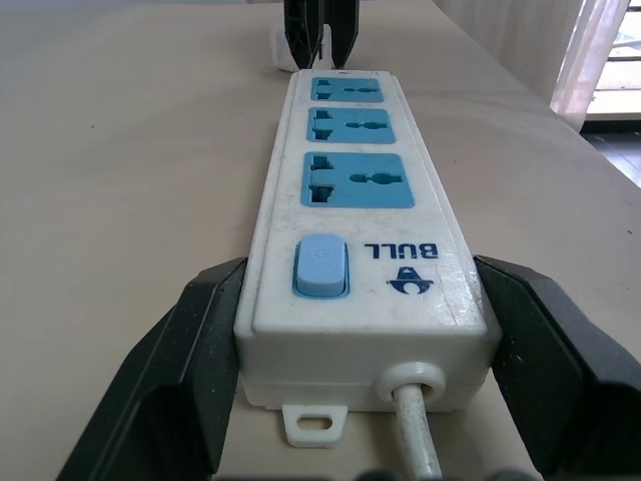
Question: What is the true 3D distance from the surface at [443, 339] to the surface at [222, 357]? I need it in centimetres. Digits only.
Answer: 4.3

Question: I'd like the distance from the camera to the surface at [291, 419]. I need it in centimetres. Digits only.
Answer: 8.9

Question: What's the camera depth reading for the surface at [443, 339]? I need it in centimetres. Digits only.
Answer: 7.9

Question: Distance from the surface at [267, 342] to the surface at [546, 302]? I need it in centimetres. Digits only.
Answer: 5.3

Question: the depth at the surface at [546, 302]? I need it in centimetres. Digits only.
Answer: 7.0

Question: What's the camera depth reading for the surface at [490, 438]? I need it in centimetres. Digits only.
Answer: 9.2

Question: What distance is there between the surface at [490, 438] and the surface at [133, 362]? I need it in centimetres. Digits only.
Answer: 8.0

